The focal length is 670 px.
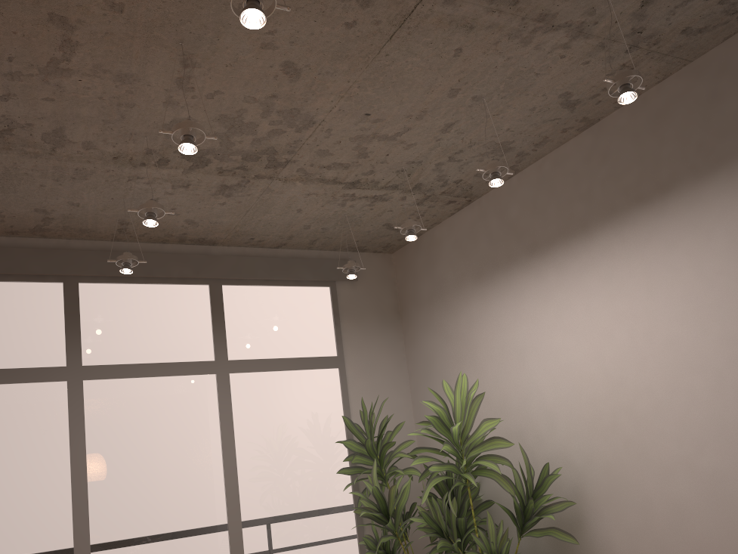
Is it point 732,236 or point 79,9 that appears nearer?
point 79,9

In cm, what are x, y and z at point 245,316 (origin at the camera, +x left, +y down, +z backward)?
(96, 31, -516)

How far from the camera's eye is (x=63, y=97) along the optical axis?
10.0ft

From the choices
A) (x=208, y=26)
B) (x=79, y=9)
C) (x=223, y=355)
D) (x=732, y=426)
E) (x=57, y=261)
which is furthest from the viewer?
(x=223, y=355)

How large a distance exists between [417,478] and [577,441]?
1834 millimetres

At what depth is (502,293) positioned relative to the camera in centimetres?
464

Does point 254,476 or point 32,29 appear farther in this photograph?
point 254,476

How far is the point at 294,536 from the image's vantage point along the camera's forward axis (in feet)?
15.8

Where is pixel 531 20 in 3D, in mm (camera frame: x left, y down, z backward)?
(-690, -1081, -2955)

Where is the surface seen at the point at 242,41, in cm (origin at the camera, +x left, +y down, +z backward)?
(52, -96, -285)

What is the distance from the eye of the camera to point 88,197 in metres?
4.10

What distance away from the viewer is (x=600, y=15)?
2.98 m

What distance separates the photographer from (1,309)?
4378 millimetres

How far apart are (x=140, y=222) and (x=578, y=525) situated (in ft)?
11.3

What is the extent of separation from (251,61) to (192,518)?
10.3 ft

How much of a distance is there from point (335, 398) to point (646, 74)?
3171 millimetres

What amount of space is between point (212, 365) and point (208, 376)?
0.09m

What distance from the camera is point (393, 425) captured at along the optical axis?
5.49m

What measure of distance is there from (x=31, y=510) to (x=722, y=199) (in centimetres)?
435

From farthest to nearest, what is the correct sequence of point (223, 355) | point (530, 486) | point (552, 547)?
point (223, 355), point (552, 547), point (530, 486)

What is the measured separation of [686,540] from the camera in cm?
331

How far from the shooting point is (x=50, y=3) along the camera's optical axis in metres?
2.50
